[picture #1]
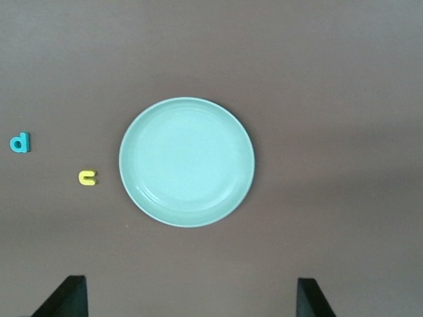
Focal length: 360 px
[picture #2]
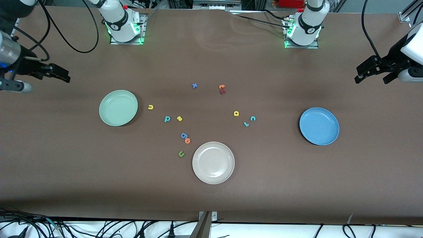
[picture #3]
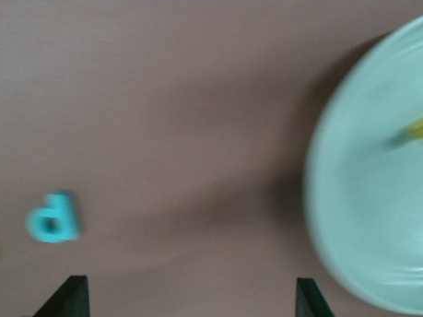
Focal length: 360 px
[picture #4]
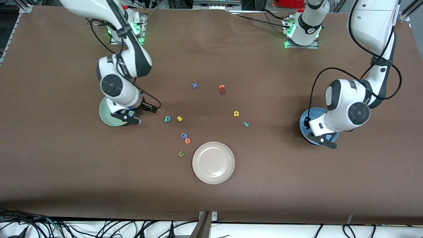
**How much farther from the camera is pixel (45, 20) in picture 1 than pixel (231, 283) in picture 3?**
0.25 meters

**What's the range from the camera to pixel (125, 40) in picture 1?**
0.51 meters

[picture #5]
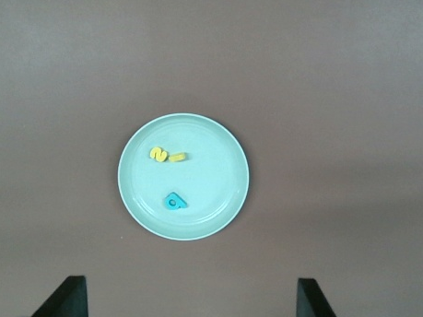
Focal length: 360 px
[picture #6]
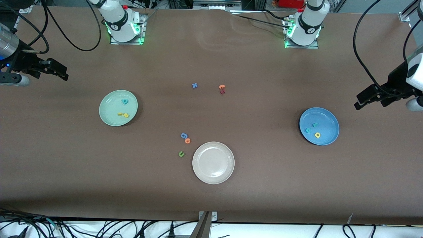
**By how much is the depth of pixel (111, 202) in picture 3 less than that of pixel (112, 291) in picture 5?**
0.38 meters

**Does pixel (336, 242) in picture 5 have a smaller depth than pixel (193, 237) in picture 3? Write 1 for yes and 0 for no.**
0

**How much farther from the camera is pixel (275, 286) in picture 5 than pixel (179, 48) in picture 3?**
0.40 meters

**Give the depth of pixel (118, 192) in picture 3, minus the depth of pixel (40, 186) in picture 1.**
-0.34 meters

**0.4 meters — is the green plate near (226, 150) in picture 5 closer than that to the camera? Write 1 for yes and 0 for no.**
0

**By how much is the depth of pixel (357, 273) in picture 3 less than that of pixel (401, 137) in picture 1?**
0.30 meters

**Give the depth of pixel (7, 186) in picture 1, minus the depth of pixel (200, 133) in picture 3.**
0.35 meters

